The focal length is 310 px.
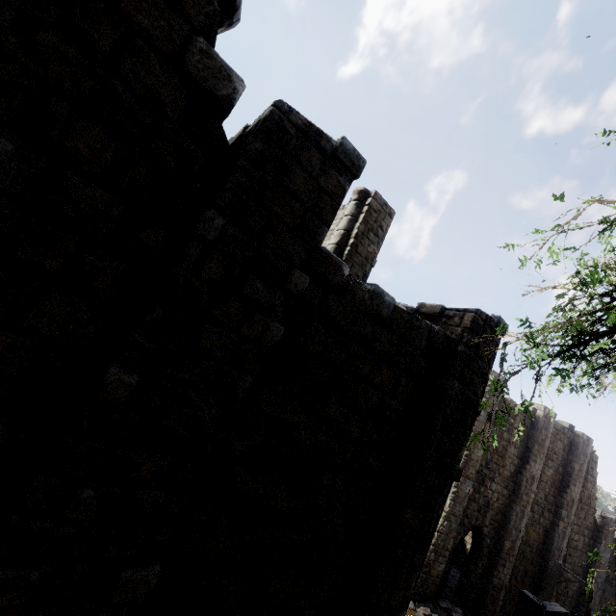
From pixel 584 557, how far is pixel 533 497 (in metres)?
7.71

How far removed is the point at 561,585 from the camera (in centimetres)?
1953

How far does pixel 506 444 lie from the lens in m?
18.1

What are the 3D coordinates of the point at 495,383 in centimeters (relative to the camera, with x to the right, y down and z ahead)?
(175, 71, 288)

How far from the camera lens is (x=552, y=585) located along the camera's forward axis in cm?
1600

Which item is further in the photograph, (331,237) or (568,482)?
(568,482)

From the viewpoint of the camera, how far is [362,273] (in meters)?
10.6

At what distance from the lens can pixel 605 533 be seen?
817 inches

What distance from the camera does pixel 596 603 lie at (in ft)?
66.0

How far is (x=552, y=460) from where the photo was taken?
19.5 metres

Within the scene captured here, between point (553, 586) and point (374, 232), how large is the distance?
20632 millimetres

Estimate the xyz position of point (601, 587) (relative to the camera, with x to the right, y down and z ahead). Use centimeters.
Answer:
(1939, 1850, 2038)

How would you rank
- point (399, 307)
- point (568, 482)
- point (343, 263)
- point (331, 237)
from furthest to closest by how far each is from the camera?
point (568, 482), point (331, 237), point (399, 307), point (343, 263)

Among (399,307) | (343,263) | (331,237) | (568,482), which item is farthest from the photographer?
(568,482)

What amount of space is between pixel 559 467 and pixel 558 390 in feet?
73.7

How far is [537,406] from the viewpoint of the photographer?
754 inches

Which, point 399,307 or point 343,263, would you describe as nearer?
point 343,263

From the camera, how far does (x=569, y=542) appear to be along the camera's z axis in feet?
65.4

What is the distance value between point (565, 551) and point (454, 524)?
968 cm

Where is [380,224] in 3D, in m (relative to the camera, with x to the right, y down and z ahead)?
(2.59, -2.97, 10.98)

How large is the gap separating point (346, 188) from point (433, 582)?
787 inches

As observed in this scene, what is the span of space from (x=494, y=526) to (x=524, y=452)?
14.9 ft
